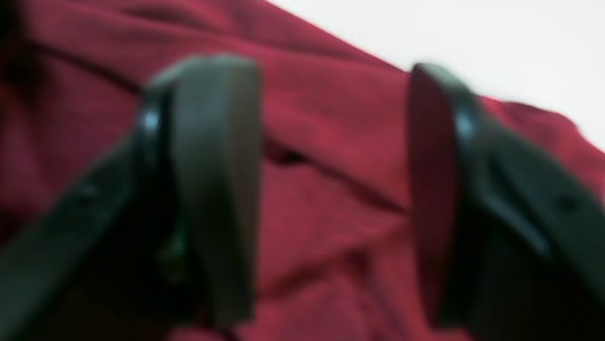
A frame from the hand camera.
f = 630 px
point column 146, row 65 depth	183 millimetres
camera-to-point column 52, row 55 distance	181 millimetres
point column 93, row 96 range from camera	181 millimetres
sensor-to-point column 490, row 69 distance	222 millimetres
